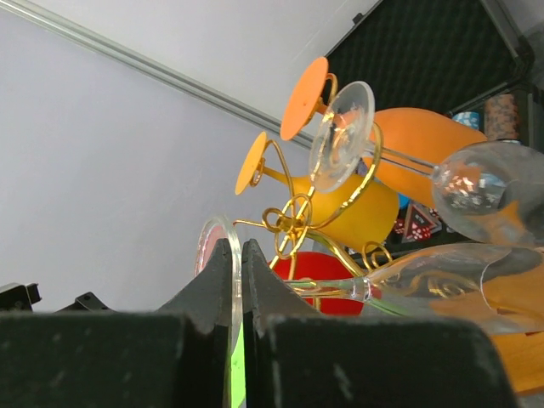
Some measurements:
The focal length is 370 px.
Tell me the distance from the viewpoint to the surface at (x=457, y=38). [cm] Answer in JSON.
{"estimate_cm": 54.0}
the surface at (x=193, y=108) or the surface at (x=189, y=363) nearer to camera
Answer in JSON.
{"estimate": "surface at (x=189, y=363)"}
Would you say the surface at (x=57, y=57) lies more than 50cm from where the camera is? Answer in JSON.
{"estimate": true}
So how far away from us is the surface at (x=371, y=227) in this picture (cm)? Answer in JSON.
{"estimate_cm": 37.3}
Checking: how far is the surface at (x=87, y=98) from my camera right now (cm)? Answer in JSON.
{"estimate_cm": 81.2}
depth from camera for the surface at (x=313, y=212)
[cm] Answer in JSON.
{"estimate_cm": 32.3}
